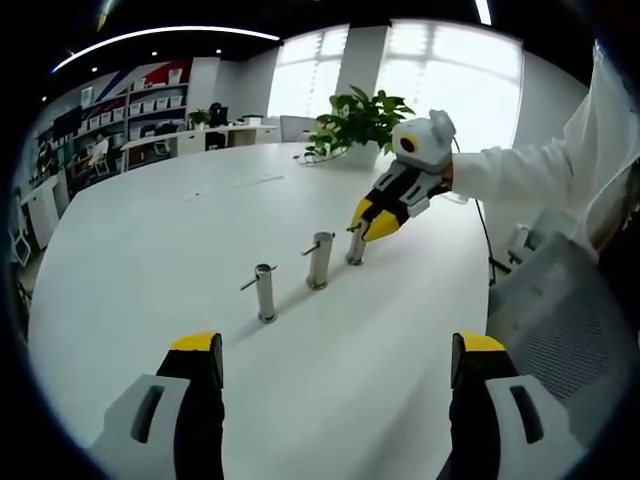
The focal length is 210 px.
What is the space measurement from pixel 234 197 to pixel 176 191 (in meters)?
0.183

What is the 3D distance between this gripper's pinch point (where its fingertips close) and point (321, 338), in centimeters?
8.1

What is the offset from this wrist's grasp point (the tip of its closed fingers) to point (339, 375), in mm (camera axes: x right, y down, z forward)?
(2, 55, 42)

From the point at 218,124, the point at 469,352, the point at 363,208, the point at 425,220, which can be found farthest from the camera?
the point at 218,124

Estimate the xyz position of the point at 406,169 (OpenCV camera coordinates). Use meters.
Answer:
(0.104, -0.106, 0.276)

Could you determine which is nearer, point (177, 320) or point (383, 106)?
point (177, 320)

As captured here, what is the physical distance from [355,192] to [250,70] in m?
5.300

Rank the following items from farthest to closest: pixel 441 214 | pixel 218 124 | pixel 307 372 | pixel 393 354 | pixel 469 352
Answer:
pixel 218 124 > pixel 441 214 > pixel 393 354 > pixel 307 372 > pixel 469 352

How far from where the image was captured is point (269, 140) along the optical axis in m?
2.945

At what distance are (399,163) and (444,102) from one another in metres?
2.366

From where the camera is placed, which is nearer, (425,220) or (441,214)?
(425,220)

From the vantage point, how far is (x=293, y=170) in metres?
0.665

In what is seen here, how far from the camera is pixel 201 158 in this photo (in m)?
0.714

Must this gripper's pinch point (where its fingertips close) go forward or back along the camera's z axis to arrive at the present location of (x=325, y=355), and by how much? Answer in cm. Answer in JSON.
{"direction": "forward", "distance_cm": 5.7}

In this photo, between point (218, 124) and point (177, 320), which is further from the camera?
point (218, 124)

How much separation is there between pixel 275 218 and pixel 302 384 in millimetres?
287

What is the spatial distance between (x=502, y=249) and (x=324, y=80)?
3423 mm

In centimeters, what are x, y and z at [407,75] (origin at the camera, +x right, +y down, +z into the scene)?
(89.9, -204.5, 184.6)

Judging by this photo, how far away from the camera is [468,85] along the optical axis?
1466 millimetres

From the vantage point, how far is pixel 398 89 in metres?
2.003

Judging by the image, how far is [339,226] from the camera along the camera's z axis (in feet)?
1.252

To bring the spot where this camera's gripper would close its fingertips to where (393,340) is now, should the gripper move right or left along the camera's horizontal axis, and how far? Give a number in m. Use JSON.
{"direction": "right", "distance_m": 0.058}

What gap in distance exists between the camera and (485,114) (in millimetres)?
1503

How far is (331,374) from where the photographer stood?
158mm

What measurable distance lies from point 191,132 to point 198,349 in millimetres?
2996

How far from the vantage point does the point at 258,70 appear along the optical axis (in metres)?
3.315

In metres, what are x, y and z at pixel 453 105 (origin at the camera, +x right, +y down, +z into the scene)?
(1.332, -1.537, 1.694)
